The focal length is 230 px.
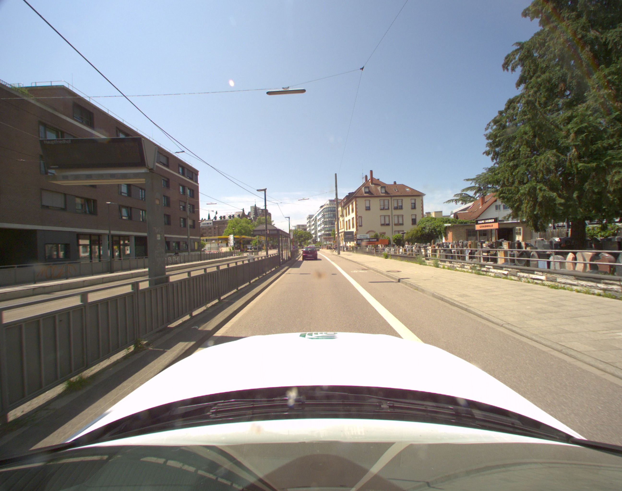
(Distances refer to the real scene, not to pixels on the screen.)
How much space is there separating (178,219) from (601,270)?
151 ft

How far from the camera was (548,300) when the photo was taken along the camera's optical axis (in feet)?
17.6

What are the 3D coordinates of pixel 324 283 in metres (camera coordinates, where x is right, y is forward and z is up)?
(0.35, 9.46, -1.60)

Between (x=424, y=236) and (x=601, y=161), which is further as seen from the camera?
(x=424, y=236)

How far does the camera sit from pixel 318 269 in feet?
51.1

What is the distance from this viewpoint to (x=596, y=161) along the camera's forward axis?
8.21m

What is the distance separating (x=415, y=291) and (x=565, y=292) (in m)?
3.54

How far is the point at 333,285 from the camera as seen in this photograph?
29.2ft

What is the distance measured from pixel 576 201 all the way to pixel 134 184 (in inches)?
538

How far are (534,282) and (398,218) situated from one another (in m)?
44.4

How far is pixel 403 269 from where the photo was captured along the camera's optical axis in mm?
12675

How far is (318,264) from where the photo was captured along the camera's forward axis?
64.8ft

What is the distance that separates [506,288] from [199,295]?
26.9 feet

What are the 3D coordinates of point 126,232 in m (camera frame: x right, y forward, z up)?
(-23.31, 28.71, 1.41)

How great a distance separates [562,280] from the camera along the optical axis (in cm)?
611

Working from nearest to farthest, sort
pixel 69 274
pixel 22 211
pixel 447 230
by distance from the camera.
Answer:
1. pixel 69 274
2. pixel 22 211
3. pixel 447 230

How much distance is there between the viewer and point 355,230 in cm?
4988

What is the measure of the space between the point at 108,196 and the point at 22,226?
8687 mm

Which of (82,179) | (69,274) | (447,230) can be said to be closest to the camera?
(82,179)

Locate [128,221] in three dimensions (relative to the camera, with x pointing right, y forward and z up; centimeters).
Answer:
(-2339, 2923, 284)

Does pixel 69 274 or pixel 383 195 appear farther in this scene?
pixel 383 195

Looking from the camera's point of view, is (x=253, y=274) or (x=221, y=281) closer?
(x=221, y=281)

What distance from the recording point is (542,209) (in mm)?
9032
